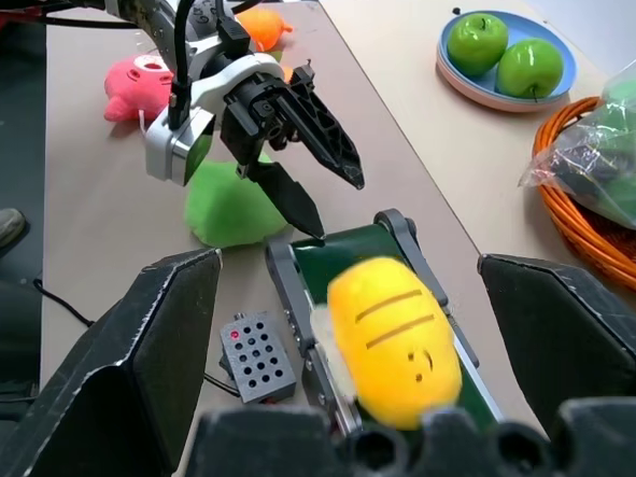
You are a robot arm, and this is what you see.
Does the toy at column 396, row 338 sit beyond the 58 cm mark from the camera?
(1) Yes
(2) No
(2) No
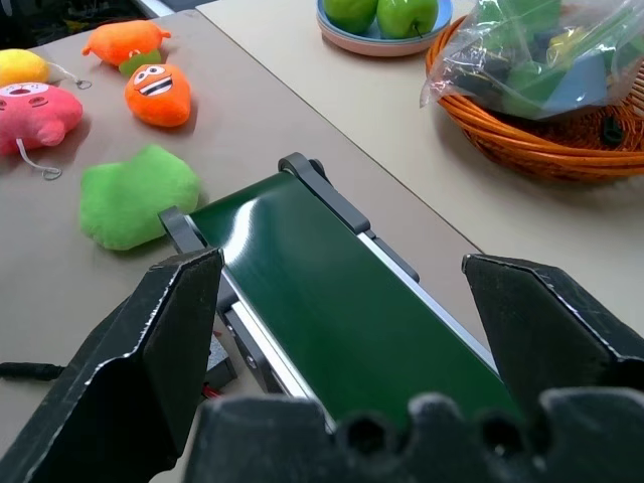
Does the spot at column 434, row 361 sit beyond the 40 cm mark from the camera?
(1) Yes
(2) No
(2) No
